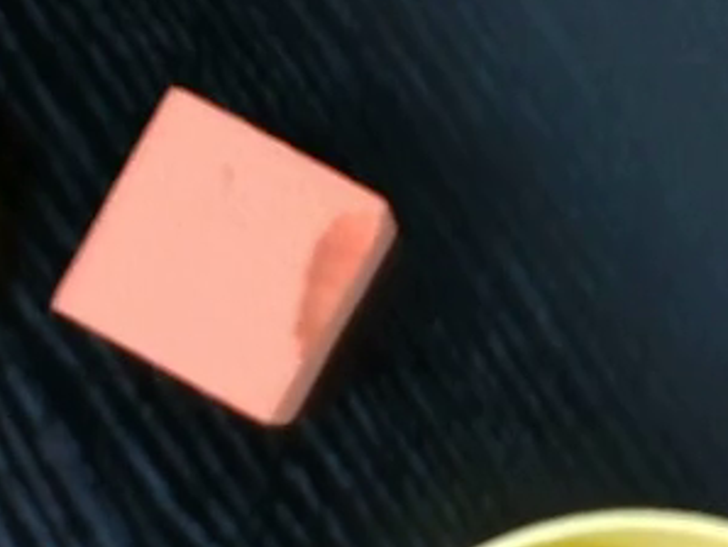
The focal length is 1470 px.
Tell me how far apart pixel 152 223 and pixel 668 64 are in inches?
3.65

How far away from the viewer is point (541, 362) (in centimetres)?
23.9

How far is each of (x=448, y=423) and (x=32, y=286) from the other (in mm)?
72

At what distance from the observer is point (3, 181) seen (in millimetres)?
246

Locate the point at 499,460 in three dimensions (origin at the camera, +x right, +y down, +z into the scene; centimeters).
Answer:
(2.2, 3.0, 23.7)

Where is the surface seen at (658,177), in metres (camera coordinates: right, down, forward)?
(0.048, -0.016, 0.242)

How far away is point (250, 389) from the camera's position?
0.670 ft

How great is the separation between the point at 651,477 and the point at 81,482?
0.09 m

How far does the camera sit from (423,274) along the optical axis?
0.24 metres

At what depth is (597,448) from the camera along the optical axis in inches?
9.34

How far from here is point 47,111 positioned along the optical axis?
0.810 ft

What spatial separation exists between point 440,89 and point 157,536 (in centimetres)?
8.7

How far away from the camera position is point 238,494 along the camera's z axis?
0.780ft

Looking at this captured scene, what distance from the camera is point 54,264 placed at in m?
0.24

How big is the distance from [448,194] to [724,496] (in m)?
0.07

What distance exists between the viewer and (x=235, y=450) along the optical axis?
0.782 feet

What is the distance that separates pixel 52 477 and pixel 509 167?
0.09 meters

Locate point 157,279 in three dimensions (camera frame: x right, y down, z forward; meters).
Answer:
(-0.029, 0.001, 0.205)
